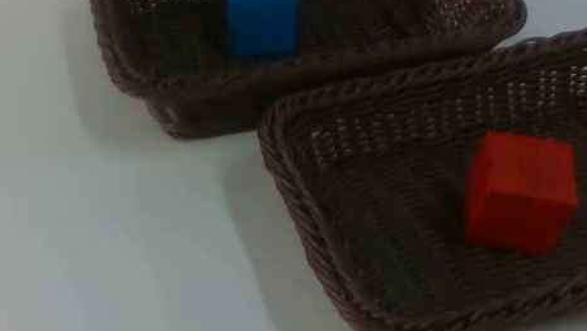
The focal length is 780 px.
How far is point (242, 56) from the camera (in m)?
0.593
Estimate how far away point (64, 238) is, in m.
0.510
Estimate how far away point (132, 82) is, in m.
0.499
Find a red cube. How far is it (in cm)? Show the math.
Pixel: (521, 186)
Endpoints: (514, 250), (530, 137)
Apparent span = √((530 − 514)² + (250 − 137)²) = 114 px
Real span ≈ 6.7 cm
Depth = focal length × real span / apparent span = 780 × 6.7 / 114 = 45.8 cm
